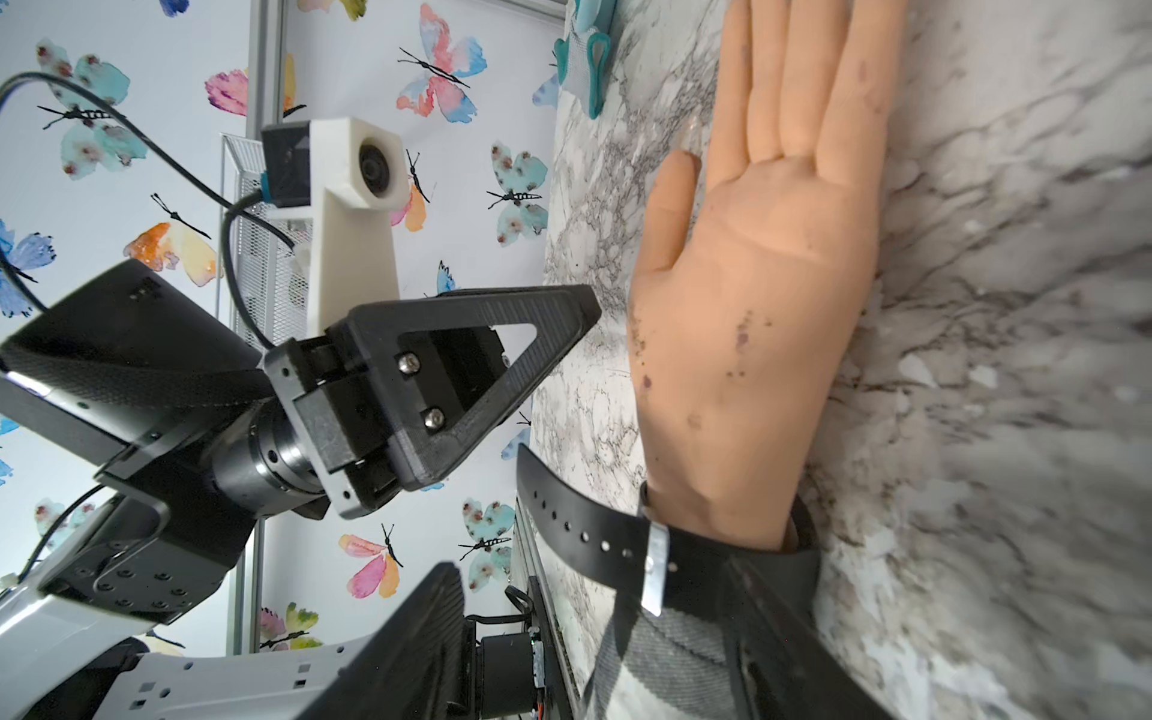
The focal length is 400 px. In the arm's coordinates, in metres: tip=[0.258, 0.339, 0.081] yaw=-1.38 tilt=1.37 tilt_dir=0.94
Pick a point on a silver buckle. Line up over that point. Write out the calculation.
Silver buckle: pixel (654, 563)
Where the gripper would land: (700, 582)
Gap right in the image ≈ -0.005 m
Gap up in the image ≈ 0.004 m
Image right, in the arm's axes = (cos(yaw), sin(yaw)) = (cos(-1.38), sin(-1.38)) = (0.190, -0.982)
Image up, in the arm's axes = (-sin(yaw), cos(yaw)) = (0.982, 0.190)
Move = gap right × image right + gap up × image up = -0.005 × (0.190, -0.982) + 0.004 × (0.982, 0.190) = (0.003, 0.006) m
Goal = tip + move = (0.258, 0.339) + (0.003, 0.006) = (0.261, 0.345) m
Length of the move = √(0.003² + 0.006²) = 0.007 m
Lined up before the move (within 0.02 m)? 0.007 < 0.02, so yes
